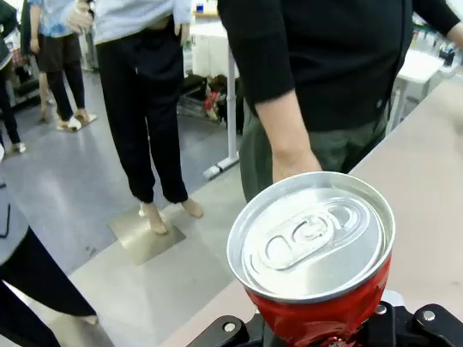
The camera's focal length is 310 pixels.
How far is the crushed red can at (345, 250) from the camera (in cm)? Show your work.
Actual size ≈ 4.8 cm
Opposite edges: (258, 309), (394, 218)
Size in the image = √((394 - 258)² + (309 - 218)²) = 164 px
Depth = focal length × actual size / size in the image = 310 × 4.8 / 164 = 9.1 cm
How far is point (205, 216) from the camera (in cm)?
158.1
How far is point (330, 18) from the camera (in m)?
0.397
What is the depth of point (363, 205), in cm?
9.4
